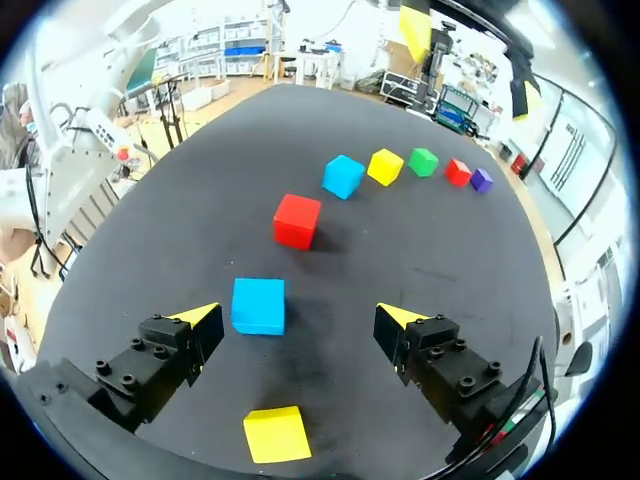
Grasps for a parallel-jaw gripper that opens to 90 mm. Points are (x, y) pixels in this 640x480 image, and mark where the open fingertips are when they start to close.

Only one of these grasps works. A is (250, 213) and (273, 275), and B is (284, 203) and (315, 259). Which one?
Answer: B

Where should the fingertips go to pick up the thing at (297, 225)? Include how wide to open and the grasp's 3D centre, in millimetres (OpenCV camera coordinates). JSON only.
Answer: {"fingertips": [[267, 220], [327, 236]], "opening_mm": 53, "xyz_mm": [-7, -3, 179]}

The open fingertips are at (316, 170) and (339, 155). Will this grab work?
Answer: No

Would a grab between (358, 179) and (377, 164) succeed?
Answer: No

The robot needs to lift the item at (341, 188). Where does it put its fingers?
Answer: [[322, 170], [362, 195]]

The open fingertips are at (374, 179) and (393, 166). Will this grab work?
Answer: Yes

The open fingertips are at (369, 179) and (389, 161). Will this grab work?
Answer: Yes

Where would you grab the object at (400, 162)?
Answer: [[367, 161], [401, 182]]

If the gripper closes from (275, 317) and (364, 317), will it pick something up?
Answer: No

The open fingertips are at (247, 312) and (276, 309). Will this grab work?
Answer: No

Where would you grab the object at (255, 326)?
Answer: [[224, 311], [301, 312]]

